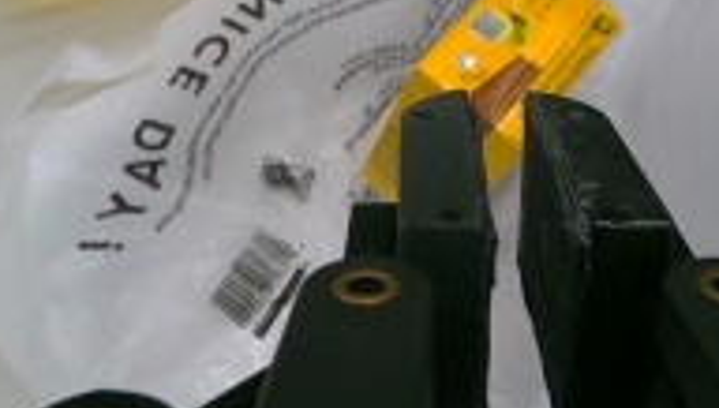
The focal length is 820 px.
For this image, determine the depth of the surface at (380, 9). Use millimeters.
approximately 351 mm
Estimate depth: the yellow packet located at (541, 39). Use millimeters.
approximately 236 mm
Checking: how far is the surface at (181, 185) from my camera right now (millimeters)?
approximately 316 mm
